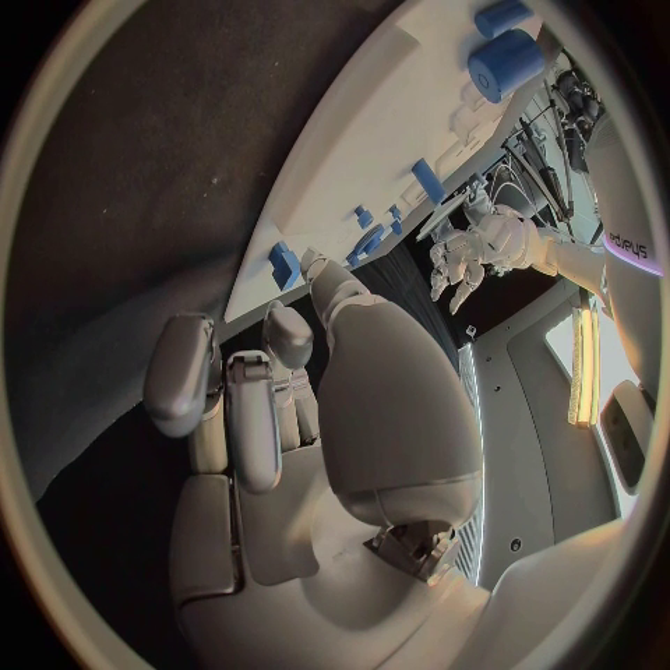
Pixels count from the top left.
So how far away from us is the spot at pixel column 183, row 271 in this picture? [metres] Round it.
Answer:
0.09
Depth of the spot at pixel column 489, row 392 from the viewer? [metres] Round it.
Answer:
1.61
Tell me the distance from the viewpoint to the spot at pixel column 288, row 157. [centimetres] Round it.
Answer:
8
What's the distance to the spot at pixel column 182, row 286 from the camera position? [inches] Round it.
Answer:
4
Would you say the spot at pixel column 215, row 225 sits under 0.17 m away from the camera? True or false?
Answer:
True.
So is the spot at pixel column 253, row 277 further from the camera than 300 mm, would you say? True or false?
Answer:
False.
